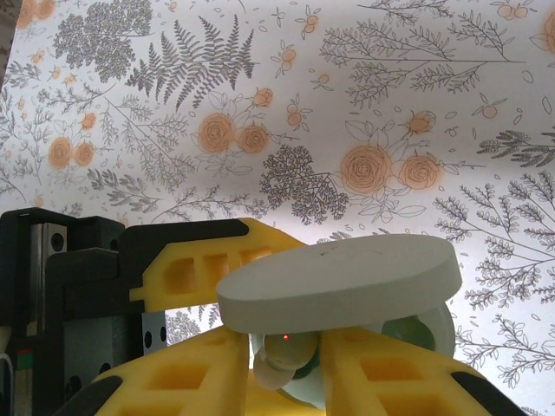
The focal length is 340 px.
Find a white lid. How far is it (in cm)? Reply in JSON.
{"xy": [338, 282], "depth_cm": 7.4}
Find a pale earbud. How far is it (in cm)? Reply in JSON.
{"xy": [293, 351], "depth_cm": 8.7}
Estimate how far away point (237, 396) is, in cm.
7.3
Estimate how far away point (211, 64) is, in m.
0.34
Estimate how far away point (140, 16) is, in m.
0.38
